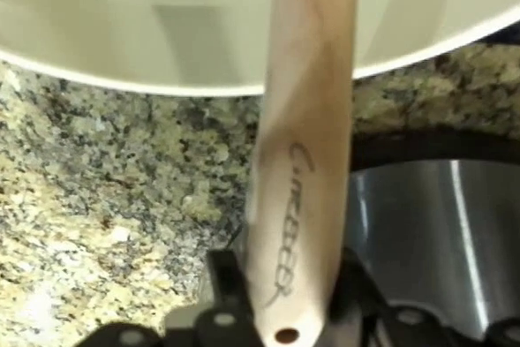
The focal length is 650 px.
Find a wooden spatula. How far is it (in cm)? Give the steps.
Pixel: (303, 148)
Edge pixels: (258, 134), (350, 143)
Size in pixels = sqrt((350 - 258)^2 + (143 - 134)^2) = 92 px
Actual size ≈ 2.1 cm
Depth = focal length * actual size / size in pixels = 650 * 2.1 / 92 = 14.8 cm
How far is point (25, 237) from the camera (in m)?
0.474
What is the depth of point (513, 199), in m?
0.296
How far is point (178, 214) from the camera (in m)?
0.433
